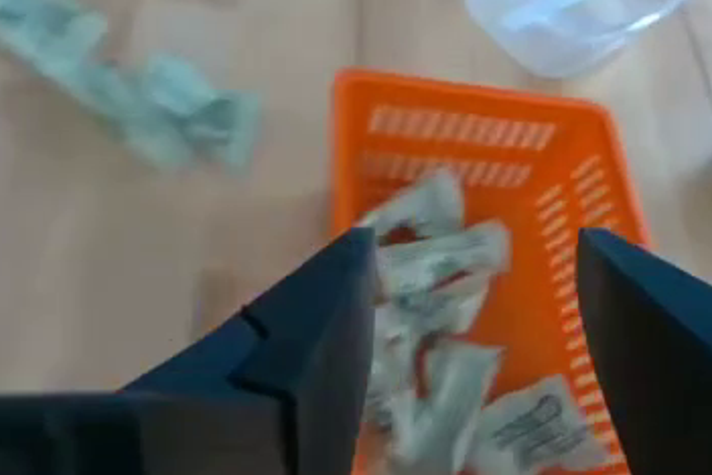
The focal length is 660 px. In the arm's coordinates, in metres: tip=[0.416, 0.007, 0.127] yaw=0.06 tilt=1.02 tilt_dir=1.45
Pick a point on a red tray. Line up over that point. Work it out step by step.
Red tray: at (562, 185)
Going straight down, the gripper lands at: (344, 447)
Offset right in the picture ~ 0.079 m
Offset up in the picture ~ 0.101 m
Picture right, in the arm's axes = (cos(yaw), sin(yaw)) = (cos(0.06), sin(0.06)) = (0.998, 0.060)
Picture up, in the arm's axes = (-sin(yaw), cos(yaw)) = (-0.060, 0.998)
Move = offset right * picture right + offset up * picture up = 0.079 * (0.998, 0.060) + 0.101 * (-0.060, 0.998) = (0.073, 0.106) m
New position = tip + move = (0.416, 0.007) + (0.073, 0.106) = (0.489, 0.113) m
Length of the move = sqrt(0.073**2 + 0.106**2) = 0.129 m
Already lined up (within 0.02 m)? 0.129 >= 0.02, so no
